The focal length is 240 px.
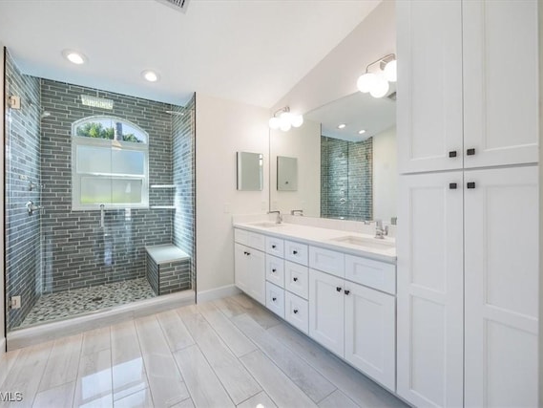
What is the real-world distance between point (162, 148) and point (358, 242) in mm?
3074

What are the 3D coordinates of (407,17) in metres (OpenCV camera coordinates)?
(0.75, -1.04, 1.36)

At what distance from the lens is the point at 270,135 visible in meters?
3.21

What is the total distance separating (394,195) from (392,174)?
0.56 feet

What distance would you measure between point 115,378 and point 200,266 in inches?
50.9

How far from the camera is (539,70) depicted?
0.72 metres

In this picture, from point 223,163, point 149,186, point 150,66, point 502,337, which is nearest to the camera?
point 502,337

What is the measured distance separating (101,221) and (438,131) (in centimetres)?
375

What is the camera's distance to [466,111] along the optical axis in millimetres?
1159

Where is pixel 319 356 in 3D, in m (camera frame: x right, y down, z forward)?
(0.36, 1.19, 1.87)

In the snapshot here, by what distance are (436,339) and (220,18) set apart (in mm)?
2672

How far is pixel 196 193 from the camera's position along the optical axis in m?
2.74

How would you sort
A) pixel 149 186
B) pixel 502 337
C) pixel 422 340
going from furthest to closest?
pixel 149 186 → pixel 422 340 → pixel 502 337

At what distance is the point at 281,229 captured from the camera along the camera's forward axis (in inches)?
101

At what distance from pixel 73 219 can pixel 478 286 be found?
156 inches

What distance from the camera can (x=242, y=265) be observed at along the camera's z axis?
9.28ft

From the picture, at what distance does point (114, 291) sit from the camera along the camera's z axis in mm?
2942

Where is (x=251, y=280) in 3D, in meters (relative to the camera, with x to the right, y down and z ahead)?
(-0.23, 0.86, 2.67)

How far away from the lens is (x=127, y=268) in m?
3.35

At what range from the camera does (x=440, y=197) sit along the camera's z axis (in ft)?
4.10

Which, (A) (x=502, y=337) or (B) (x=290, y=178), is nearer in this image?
(A) (x=502, y=337)

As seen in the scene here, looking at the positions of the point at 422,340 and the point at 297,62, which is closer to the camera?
the point at 422,340

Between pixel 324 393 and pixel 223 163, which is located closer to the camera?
pixel 324 393
